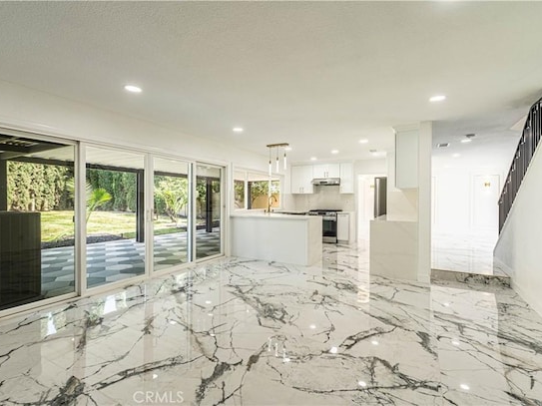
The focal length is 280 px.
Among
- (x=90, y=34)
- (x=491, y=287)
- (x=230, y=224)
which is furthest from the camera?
(x=230, y=224)

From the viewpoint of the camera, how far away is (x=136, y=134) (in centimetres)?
408

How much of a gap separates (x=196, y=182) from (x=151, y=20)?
355 cm

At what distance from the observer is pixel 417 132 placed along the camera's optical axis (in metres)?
4.17

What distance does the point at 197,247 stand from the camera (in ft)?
17.7

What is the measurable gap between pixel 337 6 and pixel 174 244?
14.4ft

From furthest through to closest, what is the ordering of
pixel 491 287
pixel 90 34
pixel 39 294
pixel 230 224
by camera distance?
pixel 230 224, pixel 491 287, pixel 39 294, pixel 90 34

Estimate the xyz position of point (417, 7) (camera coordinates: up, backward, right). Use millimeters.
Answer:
(1167, -1679, 876)

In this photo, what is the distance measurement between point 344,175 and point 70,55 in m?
6.69

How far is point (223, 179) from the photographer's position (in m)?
5.87

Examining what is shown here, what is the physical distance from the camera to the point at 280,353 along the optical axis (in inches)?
86.8

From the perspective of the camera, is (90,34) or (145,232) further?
(145,232)

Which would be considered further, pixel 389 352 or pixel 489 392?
pixel 389 352

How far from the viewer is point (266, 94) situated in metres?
3.08

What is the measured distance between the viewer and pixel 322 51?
2.18 m

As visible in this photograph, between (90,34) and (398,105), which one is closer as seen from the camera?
(90,34)

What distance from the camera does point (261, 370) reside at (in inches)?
78.4

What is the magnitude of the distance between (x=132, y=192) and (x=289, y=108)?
8.54ft

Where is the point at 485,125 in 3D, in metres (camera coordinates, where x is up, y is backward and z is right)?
(1.19, -4.29, 3.28)

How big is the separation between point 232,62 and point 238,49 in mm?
220

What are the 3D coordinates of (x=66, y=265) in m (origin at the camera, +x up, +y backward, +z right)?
(-0.78, -3.50, -2.53)

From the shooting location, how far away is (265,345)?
2.32m

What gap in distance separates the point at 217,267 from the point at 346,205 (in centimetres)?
461
